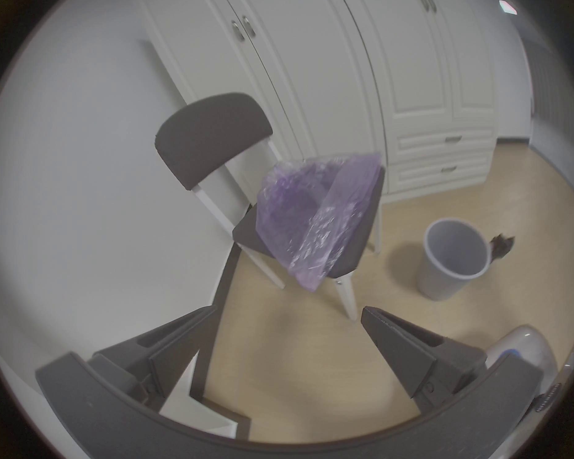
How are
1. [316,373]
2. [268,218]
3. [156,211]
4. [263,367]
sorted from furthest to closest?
[156,211], [263,367], [316,373], [268,218]

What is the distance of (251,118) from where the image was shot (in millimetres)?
468

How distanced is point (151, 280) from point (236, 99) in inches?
29.62

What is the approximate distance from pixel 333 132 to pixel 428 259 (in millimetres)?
616

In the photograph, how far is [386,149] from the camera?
63.2cm

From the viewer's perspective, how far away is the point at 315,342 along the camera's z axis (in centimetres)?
53.0

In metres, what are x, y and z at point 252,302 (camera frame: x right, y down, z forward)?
(-0.179, 0.377, 0.775)

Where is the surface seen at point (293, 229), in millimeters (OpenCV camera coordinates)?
(12, -1, 308)

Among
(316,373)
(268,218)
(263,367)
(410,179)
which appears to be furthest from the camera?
(410,179)

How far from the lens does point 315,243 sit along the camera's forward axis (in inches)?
9.91

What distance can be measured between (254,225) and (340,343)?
52.1 cm

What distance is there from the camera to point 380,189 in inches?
13.90

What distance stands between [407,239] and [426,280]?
28.9cm

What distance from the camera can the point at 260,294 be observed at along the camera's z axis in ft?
2.588

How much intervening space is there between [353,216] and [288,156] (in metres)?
0.580

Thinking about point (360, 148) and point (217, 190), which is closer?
point (360, 148)

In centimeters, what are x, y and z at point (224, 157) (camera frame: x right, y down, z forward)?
(-18.5, -21.2, 42.7)

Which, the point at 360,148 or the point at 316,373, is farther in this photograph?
the point at 360,148

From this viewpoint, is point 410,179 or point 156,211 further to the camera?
point 410,179

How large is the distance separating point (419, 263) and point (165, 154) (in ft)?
3.151

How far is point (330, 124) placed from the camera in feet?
1.977

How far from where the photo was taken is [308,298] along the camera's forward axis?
0.677 m

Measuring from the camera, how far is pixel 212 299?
2.520 ft
